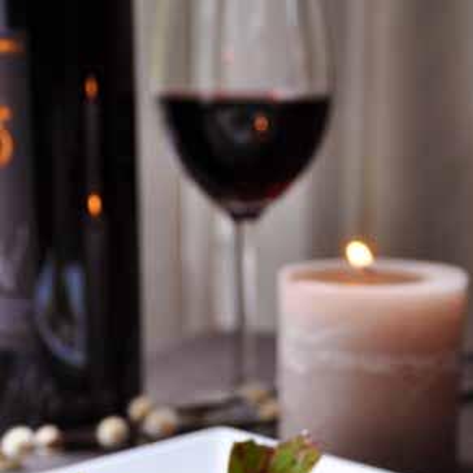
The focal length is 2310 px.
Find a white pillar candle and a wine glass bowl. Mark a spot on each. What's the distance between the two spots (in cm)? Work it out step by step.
White pillar candle: pixel (373, 360), depth ≈ 82.1 cm
Wine glass bowl: pixel (244, 145), depth ≈ 89.9 cm
Offset across the image ≈ 9.9 cm
Depth offset = 89.9 - 82.1 = 7.8 cm
Distance = √(offset across the image² + depth offset²) = √(9.9² + 7.8²) = 12.6 cm
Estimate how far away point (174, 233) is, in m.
1.20
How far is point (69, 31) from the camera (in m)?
0.85
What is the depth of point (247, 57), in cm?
96.0
